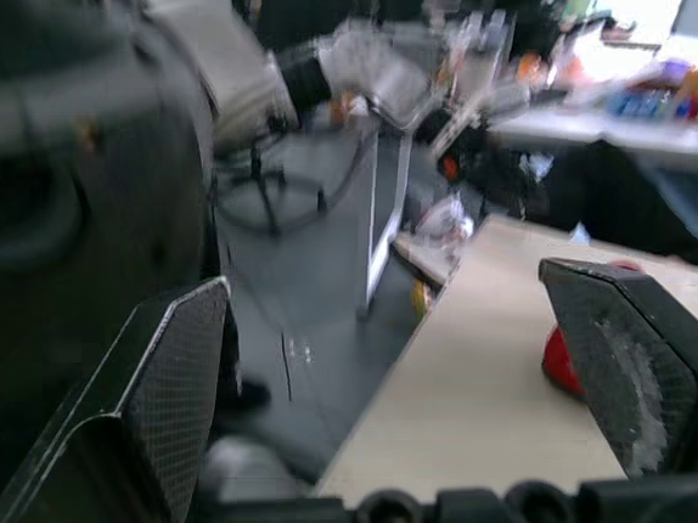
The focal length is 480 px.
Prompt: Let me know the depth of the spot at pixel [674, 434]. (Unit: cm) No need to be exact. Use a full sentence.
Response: The depth of the spot at pixel [674, 434] is 6 centimetres.

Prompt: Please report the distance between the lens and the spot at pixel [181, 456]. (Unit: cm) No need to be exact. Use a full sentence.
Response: Seen from the camera, the spot at pixel [181, 456] lies at a depth of 7 centimetres.

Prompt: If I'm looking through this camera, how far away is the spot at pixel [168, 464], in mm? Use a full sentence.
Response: The depth of the spot at pixel [168, 464] is 69 millimetres.

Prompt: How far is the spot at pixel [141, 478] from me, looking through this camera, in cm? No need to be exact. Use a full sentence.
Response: The spot at pixel [141, 478] appears at a camera distance of 6 centimetres.

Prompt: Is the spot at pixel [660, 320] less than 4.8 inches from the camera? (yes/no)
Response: Yes

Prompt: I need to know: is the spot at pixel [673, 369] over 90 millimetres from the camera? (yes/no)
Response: No

